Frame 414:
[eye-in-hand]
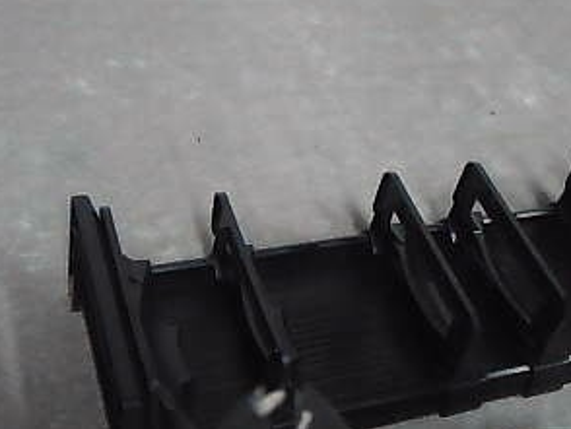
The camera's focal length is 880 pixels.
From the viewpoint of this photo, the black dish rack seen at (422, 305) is 18.9 inches away.
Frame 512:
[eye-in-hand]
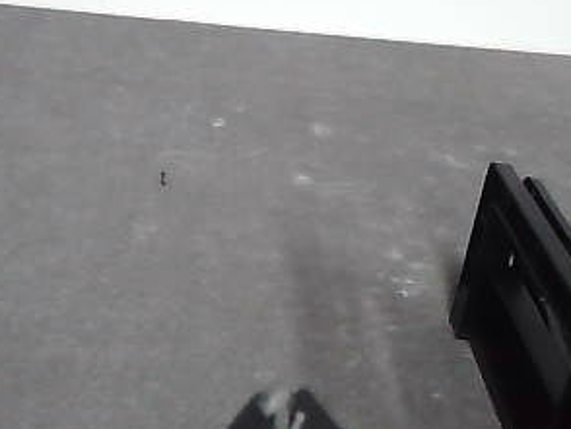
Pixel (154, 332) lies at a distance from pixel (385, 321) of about 3.9 inches.
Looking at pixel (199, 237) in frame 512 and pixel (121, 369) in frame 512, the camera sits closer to pixel (121, 369) in frame 512.
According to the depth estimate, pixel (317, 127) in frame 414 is 23.9 inches from the camera.
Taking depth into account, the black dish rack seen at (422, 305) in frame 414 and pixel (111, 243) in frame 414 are 6.9 inches apart.
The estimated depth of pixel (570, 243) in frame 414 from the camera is 21.9 inches.
